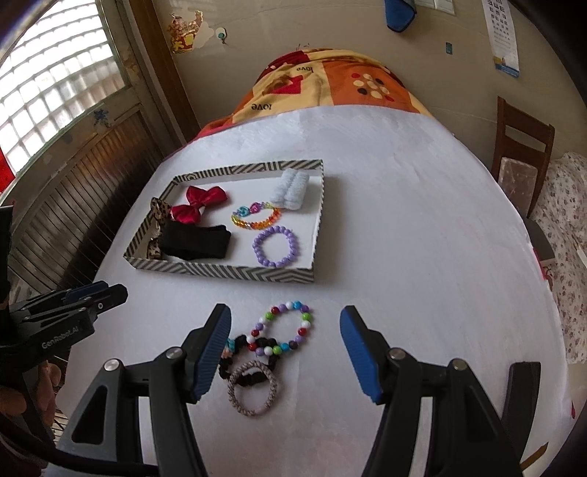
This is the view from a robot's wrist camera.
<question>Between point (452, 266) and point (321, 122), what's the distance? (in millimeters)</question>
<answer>388 millimeters</answer>
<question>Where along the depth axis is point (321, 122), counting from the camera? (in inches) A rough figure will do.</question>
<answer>17 inches</answer>
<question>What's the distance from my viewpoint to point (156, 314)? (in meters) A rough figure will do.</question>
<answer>0.28 meters</answer>
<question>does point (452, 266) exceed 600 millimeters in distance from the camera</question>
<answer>Nope</answer>
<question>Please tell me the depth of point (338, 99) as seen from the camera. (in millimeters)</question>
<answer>447 millimeters</answer>
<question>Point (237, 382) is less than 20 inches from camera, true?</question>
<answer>Yep</answer>
